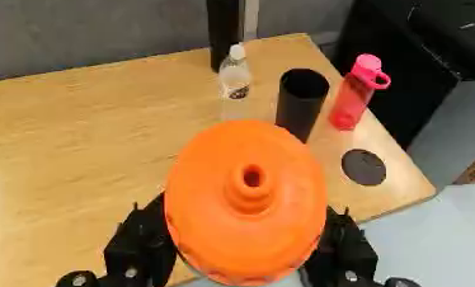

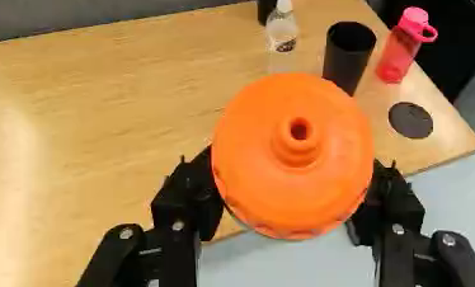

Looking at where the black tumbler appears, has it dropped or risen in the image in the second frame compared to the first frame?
Risen
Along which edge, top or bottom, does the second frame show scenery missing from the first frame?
Bottom
